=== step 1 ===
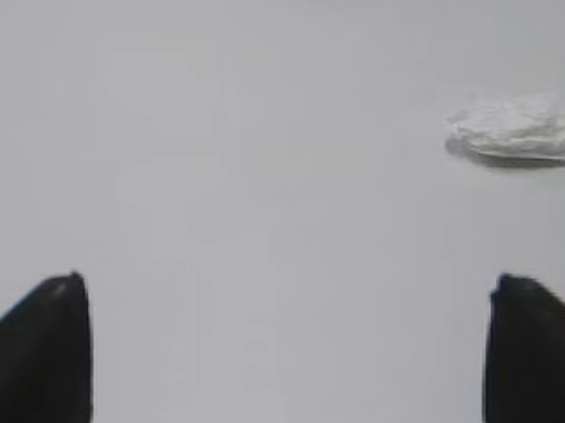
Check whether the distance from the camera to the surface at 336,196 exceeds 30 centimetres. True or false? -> true
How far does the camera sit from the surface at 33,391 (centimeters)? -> ~9.8 centimetres
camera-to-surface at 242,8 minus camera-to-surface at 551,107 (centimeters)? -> ~7.7 centimetres
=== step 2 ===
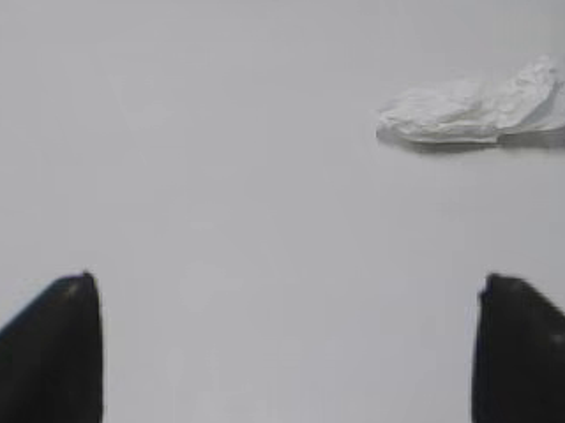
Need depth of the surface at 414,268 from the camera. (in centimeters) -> ~41.5 centimetres
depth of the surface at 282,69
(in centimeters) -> ~49.7 centimetres
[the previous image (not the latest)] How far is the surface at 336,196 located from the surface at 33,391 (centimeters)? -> ~34.8 centimetres
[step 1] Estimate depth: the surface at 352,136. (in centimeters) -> ~46.5 centimetres
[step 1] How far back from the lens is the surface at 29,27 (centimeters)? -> ~51.4 centimetres
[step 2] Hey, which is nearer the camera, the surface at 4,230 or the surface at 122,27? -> the surface at 4,230
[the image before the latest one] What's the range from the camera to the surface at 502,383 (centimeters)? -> ~11.4 centimetres
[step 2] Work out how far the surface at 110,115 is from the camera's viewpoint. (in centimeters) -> ~47.2 centimetres
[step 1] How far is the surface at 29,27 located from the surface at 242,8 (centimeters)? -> ~13.0 centimetres
